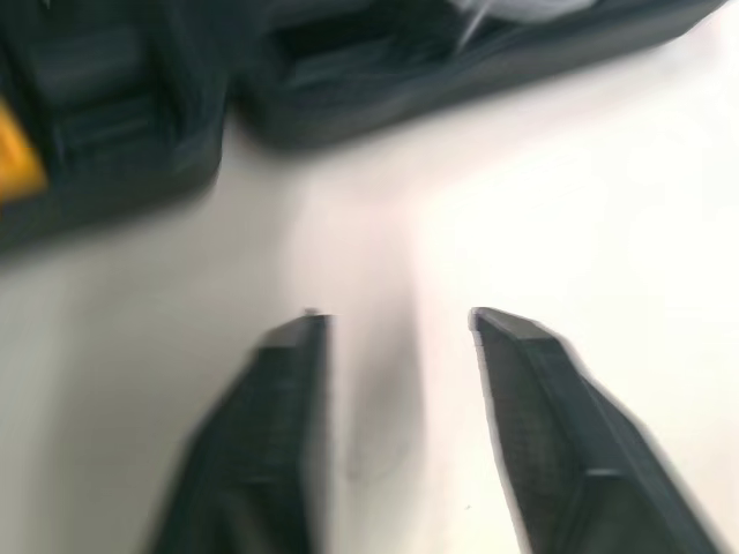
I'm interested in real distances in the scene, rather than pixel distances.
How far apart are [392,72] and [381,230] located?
1.57 inches

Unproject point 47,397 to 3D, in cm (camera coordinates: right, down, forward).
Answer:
(-6.6, 2.4, 9.4)

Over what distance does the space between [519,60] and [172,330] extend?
11.8 centimetres

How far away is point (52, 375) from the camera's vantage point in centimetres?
9.6

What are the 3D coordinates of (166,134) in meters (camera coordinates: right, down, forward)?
(-0.044, -0.033, 0.101)

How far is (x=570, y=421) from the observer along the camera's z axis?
6.1 cm

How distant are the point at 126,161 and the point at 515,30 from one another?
10.7 centimetres

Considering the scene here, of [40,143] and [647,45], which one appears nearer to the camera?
[40,143]

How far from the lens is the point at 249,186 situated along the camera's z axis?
11.7 centimetres

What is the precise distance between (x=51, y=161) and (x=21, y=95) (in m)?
0.02

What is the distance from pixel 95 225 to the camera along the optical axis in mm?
105

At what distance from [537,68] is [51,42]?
130mm

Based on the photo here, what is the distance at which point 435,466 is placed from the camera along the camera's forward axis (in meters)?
0.11

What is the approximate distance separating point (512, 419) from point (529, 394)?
0.41 inches

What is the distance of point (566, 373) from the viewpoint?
69mm

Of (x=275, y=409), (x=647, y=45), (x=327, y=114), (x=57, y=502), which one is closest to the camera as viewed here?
(x=275, y=409)

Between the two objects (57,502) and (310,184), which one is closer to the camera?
(57,502)

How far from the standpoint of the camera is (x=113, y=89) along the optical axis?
10.6cm

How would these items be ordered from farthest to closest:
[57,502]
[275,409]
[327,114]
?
1. [327,114]
2. [57,502]
3. [275,409]

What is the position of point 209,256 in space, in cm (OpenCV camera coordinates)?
(-3.8, -0.6, 10.9)

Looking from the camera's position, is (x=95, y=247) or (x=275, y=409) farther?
(x=95, y=247)

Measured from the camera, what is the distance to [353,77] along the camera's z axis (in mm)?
111

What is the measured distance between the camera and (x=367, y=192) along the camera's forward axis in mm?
124
